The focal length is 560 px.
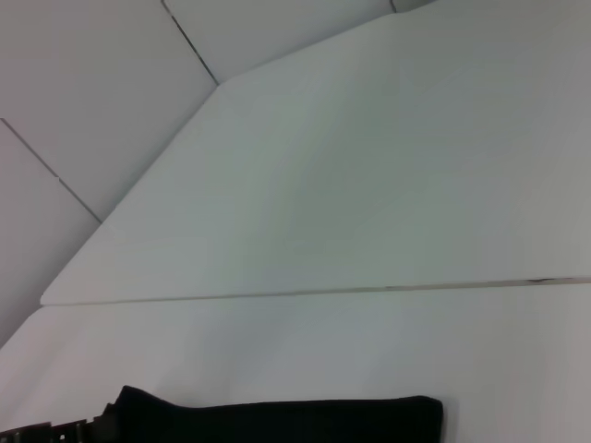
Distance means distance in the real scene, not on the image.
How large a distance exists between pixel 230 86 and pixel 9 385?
0.672m

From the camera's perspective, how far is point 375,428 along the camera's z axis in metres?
0.350

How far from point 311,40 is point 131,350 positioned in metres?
0.658

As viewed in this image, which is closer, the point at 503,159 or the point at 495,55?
the point at 503,159

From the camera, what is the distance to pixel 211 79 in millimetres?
1147

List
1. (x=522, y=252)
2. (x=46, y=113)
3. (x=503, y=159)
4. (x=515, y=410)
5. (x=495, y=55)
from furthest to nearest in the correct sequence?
1. (x=46, y=113)
2. (x=495, y=55)
3. (x=503, y=159)
4. (x=522, y=252)
5. (x=515, y=410)

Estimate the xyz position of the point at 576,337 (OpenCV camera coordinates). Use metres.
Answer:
(0.161, 0.067, 0.330)

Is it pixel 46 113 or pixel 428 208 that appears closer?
pixel 428 208

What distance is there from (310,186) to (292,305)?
0.183 meters

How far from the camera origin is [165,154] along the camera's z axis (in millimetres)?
1017

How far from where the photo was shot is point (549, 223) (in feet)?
1.329

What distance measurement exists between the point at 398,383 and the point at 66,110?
29.67 inches

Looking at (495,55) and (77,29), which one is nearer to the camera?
(495,55)

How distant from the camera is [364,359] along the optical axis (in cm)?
40.3

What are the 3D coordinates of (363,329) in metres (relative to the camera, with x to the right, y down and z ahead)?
(0.047, 0.081, 0.425)

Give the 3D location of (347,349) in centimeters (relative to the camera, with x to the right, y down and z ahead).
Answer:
(3.5, 9.5, 41.9)

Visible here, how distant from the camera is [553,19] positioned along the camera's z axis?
2.056ft

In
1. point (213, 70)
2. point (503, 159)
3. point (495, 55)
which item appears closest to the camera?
point (503, 159)

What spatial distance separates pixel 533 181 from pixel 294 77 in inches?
22.72

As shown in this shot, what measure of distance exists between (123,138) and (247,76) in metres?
0.271

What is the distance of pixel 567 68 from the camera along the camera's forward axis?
1.770 feet

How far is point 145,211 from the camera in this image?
0.857 meters

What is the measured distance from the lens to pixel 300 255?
544mm
